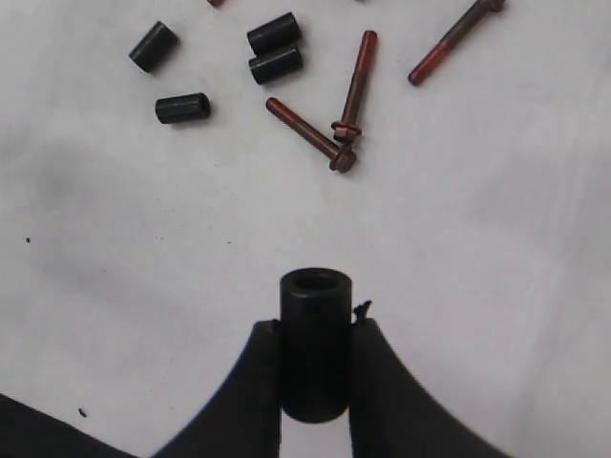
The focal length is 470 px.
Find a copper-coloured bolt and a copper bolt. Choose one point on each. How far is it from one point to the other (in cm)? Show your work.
Copper-coloured bolt: pixel (347, 129), depth ~ 30.5 cm
Copper bolt: pixel (342, 156), depth ~ 30.2 cm
Difference across the image ~ 1.9 cm
Depth difference = 30.5 - 30.2 = 0.3 cm
Straight-line distance = sqrt(difference across the image**2 + depth difference**2) = sqrt(1.9**2 + 0.3**2) = 1.9 cm
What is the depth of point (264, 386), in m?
0.085
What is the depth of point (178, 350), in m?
0.333
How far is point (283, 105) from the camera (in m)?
0.320
